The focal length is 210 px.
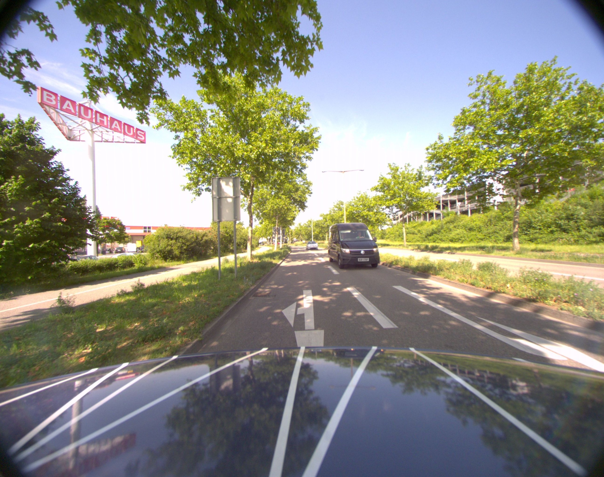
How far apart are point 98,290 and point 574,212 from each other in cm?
3833

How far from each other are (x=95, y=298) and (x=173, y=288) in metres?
2.21

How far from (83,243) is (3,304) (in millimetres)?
3231

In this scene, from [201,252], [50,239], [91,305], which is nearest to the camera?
[91,305]

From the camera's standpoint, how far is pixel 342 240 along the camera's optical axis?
13.9 meters

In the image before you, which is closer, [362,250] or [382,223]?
[362,250]

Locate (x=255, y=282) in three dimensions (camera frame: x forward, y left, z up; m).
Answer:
(7.83, 1.76, -1.55)

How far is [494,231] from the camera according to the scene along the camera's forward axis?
28979 mm

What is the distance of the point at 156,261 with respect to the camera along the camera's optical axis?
15763mm

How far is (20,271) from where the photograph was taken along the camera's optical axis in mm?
7334

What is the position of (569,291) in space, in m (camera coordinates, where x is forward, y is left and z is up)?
(4.54, -5.70, -1.09)

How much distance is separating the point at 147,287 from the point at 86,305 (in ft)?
7.92

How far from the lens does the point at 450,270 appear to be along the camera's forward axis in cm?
812

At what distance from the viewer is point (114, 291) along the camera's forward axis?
26.2ft

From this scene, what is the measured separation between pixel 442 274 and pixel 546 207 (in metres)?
33.1

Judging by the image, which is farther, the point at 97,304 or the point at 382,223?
the point at 382,223

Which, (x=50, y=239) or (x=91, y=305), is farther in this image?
(x=50, y=239)

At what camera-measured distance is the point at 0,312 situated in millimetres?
5755

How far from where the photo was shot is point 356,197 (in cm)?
4678

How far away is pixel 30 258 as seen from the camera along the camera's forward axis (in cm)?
744

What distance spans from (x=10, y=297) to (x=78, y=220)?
336 centimetres

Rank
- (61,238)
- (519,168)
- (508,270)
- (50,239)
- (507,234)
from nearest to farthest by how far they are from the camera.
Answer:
(50,239), (61,238), (508,270), (519,168), (507,234)

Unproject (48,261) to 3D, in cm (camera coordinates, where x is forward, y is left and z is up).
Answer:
(788, 948, -78)
